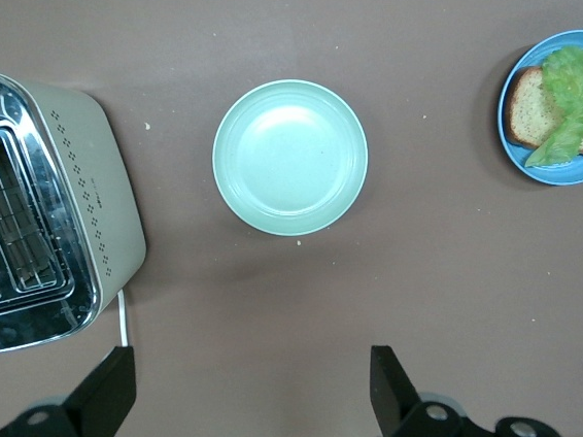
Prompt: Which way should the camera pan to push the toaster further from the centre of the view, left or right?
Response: right

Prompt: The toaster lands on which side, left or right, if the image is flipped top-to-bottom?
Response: left

